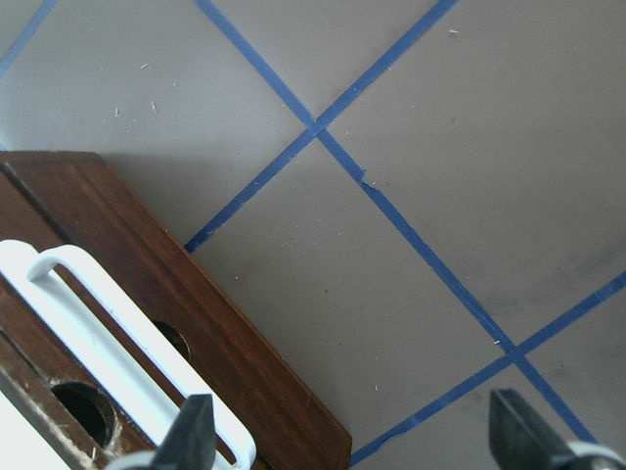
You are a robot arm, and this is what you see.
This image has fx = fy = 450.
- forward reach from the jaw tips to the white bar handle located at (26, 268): 89 mm
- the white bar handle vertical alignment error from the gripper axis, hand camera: up 31 mm
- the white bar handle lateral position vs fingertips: left 170 mm
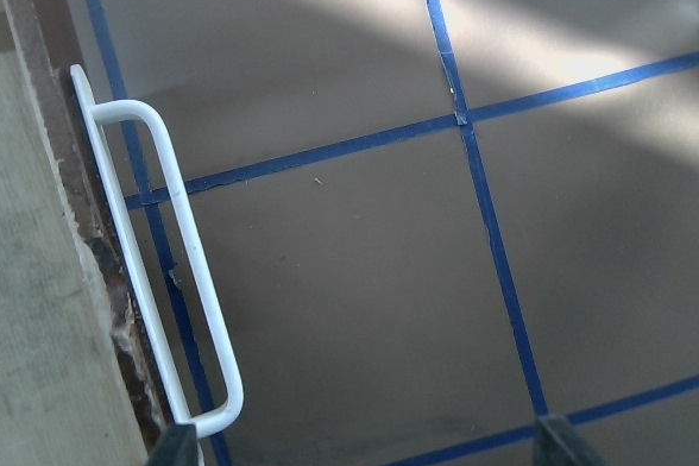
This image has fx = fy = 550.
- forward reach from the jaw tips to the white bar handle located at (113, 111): 101 mm
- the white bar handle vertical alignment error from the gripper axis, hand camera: up 103 mm
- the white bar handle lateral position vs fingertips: left 107 mm
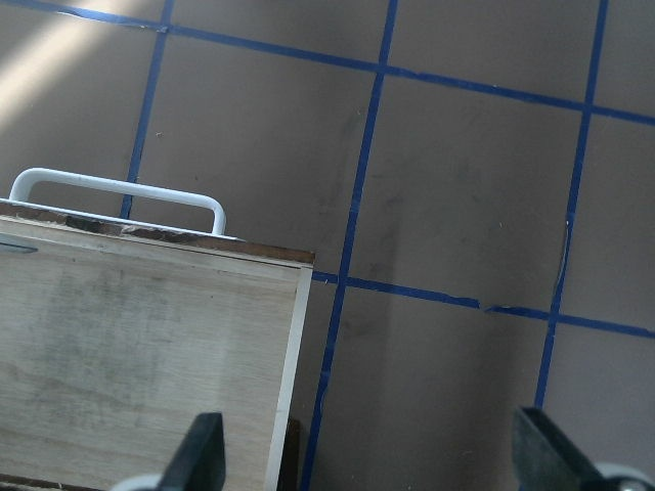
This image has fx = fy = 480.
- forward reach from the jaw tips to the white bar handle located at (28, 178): 212 mm
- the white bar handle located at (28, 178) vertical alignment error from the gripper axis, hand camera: up 89 mm
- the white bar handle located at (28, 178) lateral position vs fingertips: left 246 mm
